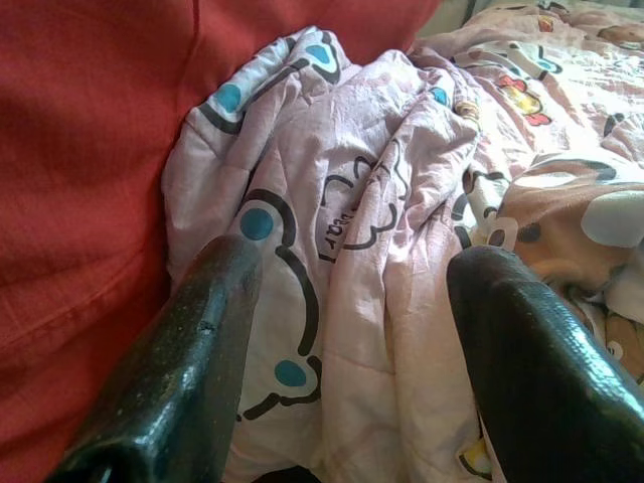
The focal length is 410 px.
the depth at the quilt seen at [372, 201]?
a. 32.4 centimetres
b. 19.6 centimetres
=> a
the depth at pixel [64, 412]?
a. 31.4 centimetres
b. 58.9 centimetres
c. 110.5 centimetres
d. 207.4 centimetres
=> a
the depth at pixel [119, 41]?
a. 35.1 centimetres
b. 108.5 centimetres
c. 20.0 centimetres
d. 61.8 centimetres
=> c
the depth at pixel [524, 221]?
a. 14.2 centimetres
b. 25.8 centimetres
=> b
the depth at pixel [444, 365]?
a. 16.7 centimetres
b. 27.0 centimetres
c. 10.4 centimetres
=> b
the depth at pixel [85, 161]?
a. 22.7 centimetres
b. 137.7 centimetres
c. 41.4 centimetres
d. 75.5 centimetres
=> a
